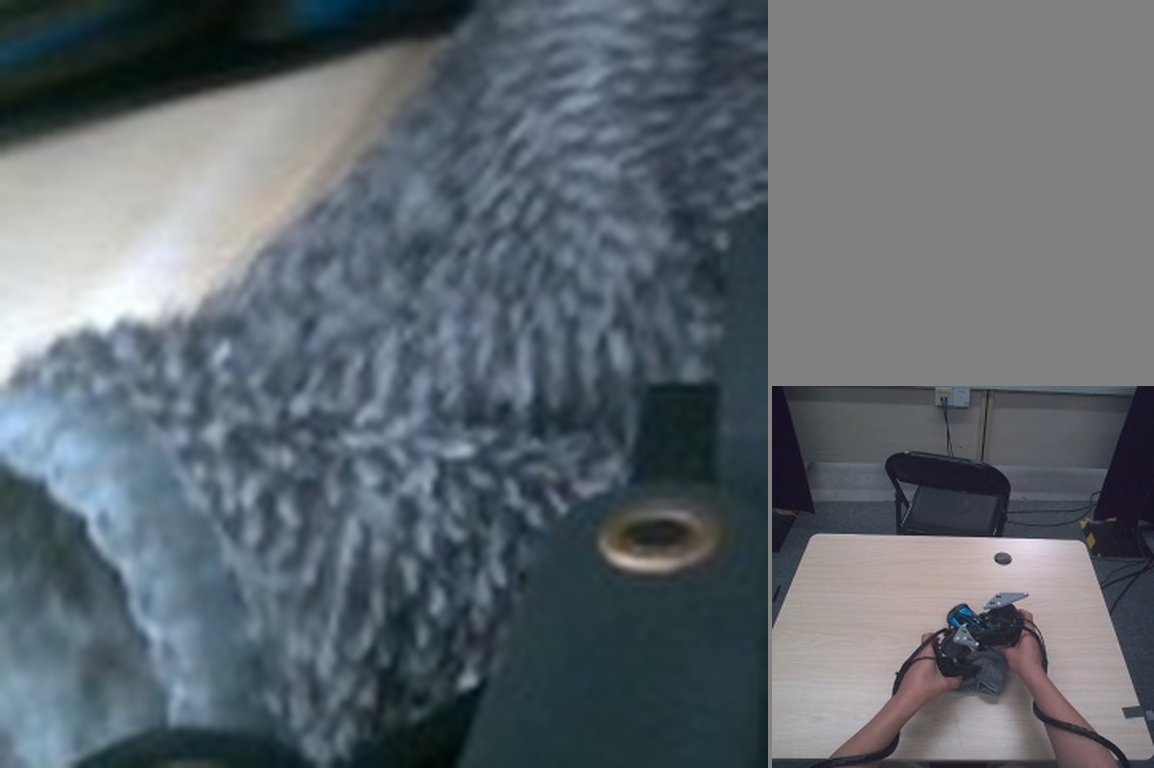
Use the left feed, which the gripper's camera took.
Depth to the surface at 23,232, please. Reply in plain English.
Along the camera's viewing axis, the surface at 23,232 is 5.2 inches out.
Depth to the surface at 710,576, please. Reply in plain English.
Along the camera's viewing axis, the surface at 710,576 is 2.6 inches out.
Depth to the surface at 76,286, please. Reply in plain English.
Along the camera's viewing axis, the surface at 76,286 is 5.1 inches out.
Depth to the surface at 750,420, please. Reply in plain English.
Along the camera's viewing axis, the surface at 750,420 is 2.9 inches out.
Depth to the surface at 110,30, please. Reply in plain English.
Along the camera's viewing axis, the surface at 110,30 is 4.8 inches out.
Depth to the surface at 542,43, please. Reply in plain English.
Along the camera's viewing axis, the surface at 542,43 is 4.2 inches out.
